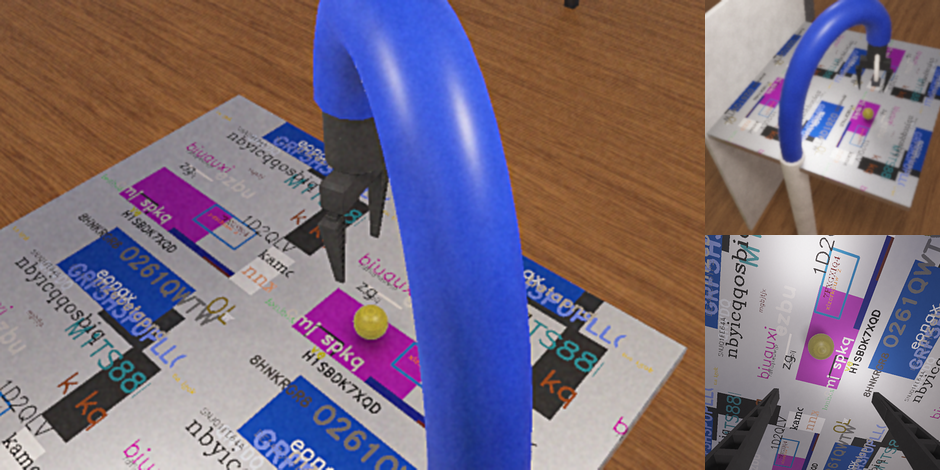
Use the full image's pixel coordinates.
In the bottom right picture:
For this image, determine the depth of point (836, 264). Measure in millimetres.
183 mm.
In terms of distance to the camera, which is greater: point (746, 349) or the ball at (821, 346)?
Point (746, 349).
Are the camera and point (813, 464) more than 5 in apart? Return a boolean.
True
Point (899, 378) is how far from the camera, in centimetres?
25.2 cm.
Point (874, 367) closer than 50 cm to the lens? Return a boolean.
True
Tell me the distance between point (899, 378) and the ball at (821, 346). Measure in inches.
7.2 in.
